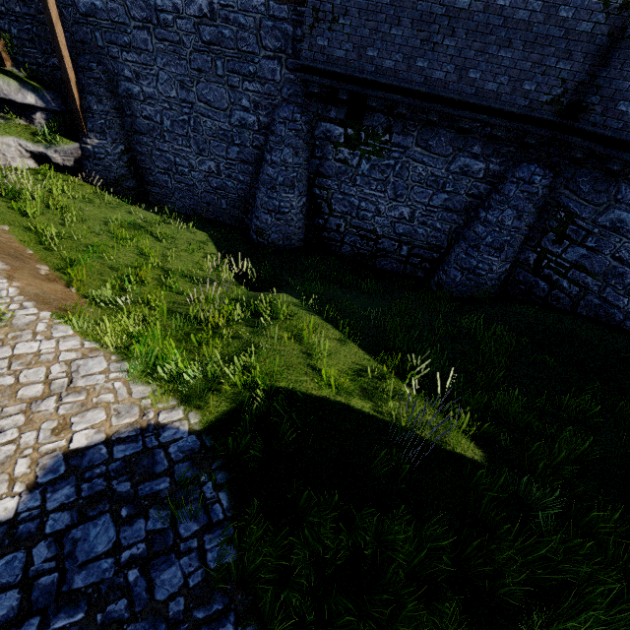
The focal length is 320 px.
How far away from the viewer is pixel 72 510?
3803 mm

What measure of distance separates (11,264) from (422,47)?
1202 centimetres

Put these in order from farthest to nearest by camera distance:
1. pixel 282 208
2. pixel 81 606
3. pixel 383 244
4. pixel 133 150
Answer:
pixel 133 150 > pixel 383 244 > pixel 282 208 > pixel 81 606

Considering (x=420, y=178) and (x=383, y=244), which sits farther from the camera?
(x=383, y=244)

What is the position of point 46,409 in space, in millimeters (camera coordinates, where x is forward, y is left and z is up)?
(4707, 4008, -1405)

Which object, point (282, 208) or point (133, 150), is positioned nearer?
point (282, 208)

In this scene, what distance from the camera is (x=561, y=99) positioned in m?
8.73

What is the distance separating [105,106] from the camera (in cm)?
1284

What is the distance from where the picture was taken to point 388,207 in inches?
488

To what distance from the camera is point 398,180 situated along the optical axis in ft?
38.4

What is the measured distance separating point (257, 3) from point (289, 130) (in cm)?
358

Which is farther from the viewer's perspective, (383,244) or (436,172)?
(383,244)

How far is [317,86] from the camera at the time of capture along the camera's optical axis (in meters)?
10.3

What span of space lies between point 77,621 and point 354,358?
5535 mm

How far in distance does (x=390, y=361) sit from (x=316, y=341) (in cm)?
181

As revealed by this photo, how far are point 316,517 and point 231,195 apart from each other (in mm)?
13398

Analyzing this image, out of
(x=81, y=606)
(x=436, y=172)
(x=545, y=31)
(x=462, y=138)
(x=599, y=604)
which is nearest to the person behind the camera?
(x=81, y=606)

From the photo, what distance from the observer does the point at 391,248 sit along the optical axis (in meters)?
13.4

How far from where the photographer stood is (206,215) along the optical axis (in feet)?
49.8

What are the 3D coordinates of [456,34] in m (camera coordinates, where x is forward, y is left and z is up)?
(8.61, -3.86, 7.65)

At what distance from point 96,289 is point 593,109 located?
13.9 m

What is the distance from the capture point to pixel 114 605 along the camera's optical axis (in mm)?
3271

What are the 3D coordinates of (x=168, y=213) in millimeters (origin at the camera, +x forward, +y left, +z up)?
(13328, 6185, 4311)
